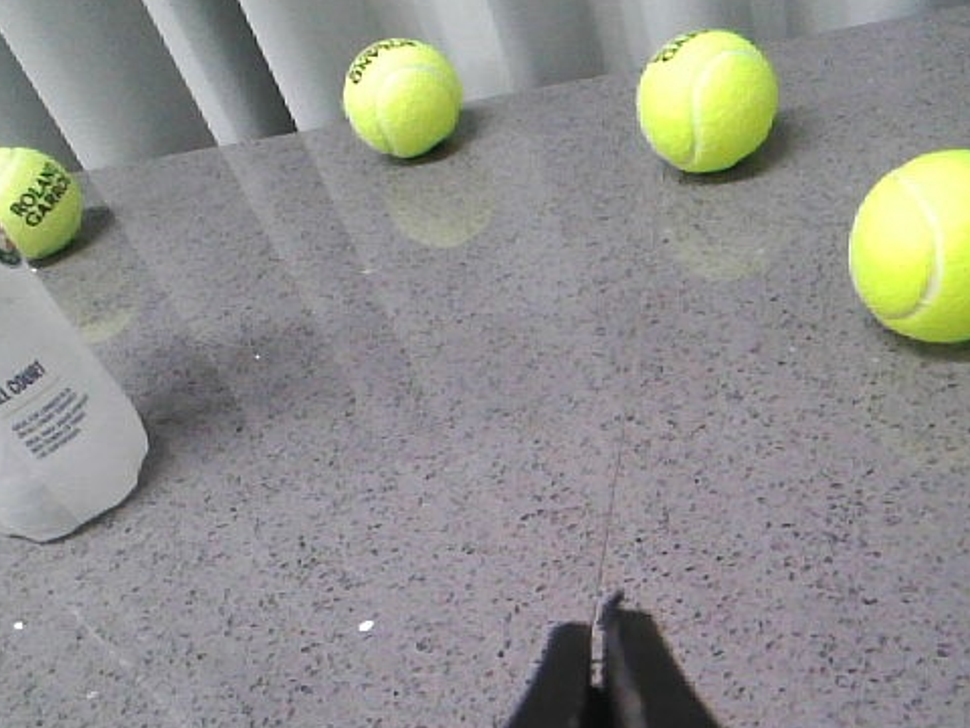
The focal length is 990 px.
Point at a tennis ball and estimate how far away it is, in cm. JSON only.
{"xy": [952, 235], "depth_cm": 32.7}
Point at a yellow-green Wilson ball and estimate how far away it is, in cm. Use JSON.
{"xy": [401, 98], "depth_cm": 56.2}
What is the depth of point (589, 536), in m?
0.34
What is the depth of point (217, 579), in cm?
36.4
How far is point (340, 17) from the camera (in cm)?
65.4
